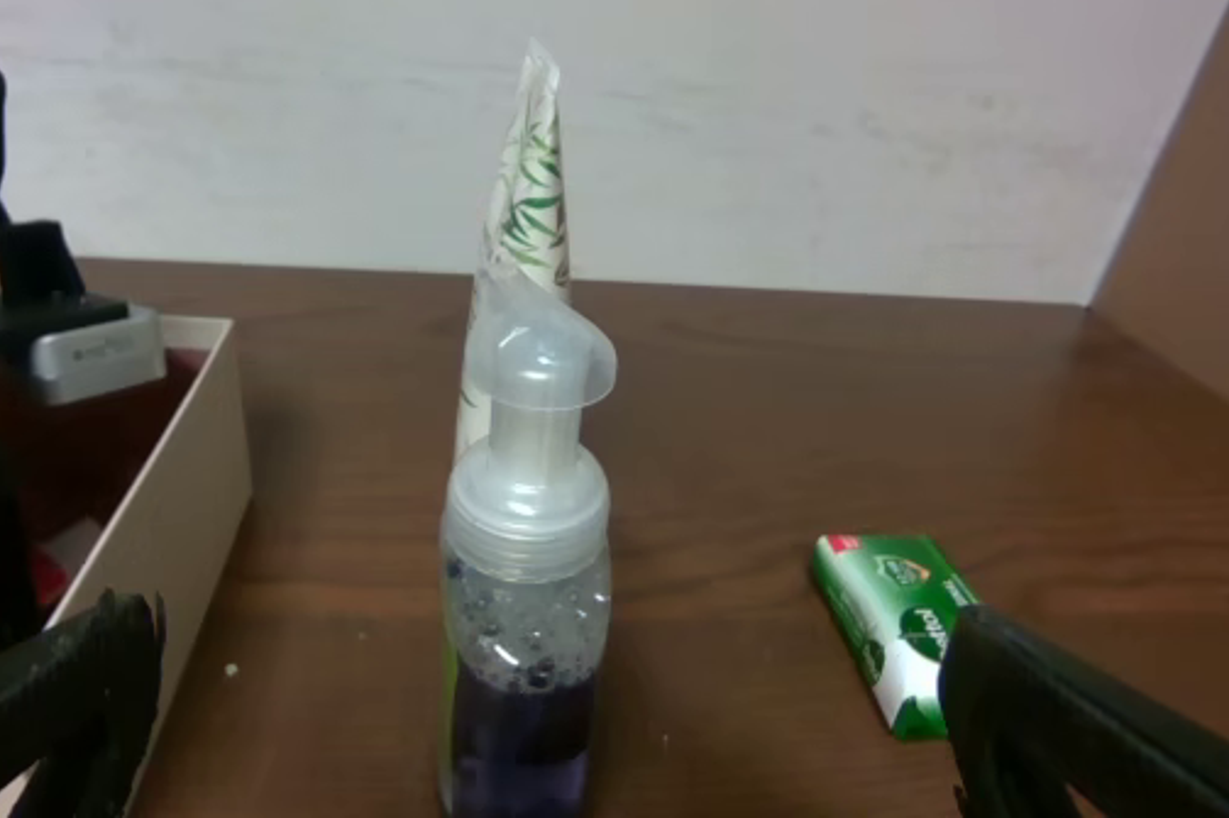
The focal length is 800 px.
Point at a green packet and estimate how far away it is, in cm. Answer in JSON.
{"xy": [893, 587], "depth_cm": 31.7}
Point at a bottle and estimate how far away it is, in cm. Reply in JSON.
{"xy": [524, 523], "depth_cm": 18.4}
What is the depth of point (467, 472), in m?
0.193
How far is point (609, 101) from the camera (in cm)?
55.2
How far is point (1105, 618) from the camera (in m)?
0.353
